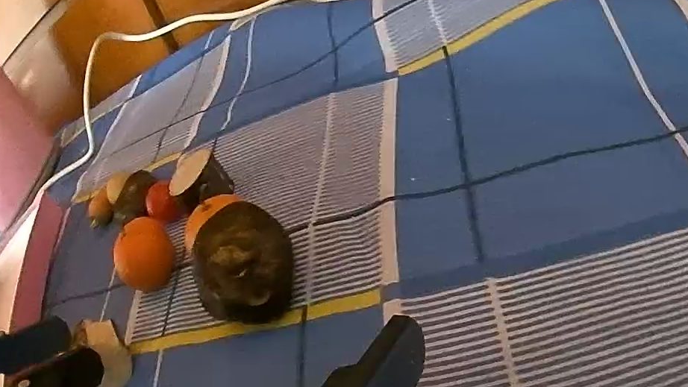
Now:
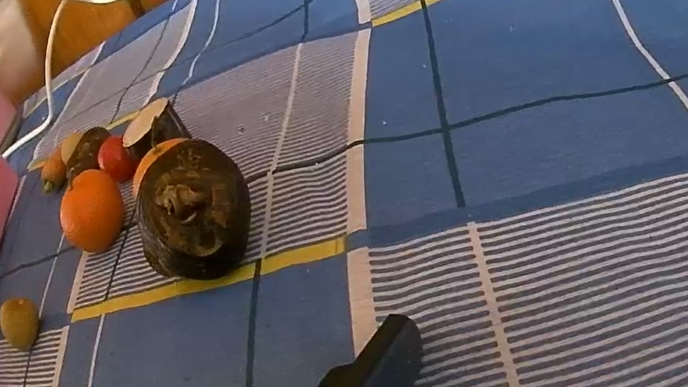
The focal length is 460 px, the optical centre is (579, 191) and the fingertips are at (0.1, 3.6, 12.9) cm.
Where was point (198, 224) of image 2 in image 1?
[249, 278]
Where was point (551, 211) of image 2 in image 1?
[561, 266]
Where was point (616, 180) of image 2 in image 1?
[621, 234]
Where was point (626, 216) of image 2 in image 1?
[627, 271]
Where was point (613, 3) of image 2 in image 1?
[623, 52]
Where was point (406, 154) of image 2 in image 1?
[433, 210]
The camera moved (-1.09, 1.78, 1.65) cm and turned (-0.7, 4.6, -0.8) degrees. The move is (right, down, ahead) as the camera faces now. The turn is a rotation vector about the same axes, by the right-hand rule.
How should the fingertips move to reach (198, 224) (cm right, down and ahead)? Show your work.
Same point in image 1: (249, 278)
Lens distortion: too large to triangulate
Depth ≈ 10.7 cm
Right of the camera ≈ -12.0 cm
Down from the camera ≈ 1.0 cm
From the fingertips = (right, down, depth) - fingertips = (-12.0, 1.0, 10.7) - (0.1, 3.6, 12.9) = (-12.1, -2.6, -2.2) cm
Between the fingers? no
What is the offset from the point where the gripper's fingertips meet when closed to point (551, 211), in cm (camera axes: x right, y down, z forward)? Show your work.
Same point in image 1: (561, 266)
Lens distortion: small
With the camera's turn undone = (561, 266) rotated by (0.7, -4.6, 0.8) degrees = (523, 260)
Disparity in y = 260 - 211 = 49 px
Pixels from centre = 260 - 191 = 69 px
Depth = (focal length * move down - pixels from centre * move ahead) / disparity = (460 * 1.78 - 69 * 1.65) / 49 = (818.8 - 113.85) / 49 = 704.95 / 49 = 14.4 cm
Right of the camera = (x - centre x) * depth / focal length = (551 - 579) * 14.4 / 460 = -0.9 cm
Down from the camera = (y - centre y) * depth / focal length = (211 - 191) * 14.4 / 460 = 0.6 cm
From the fingertips = (right, down, depth) - fingertips = (-0.9, 0.6, 14.4) - (0.1, 3.6, 12.9) = (-1.0, -3.0, 1.5) cm
Between the fingers? no
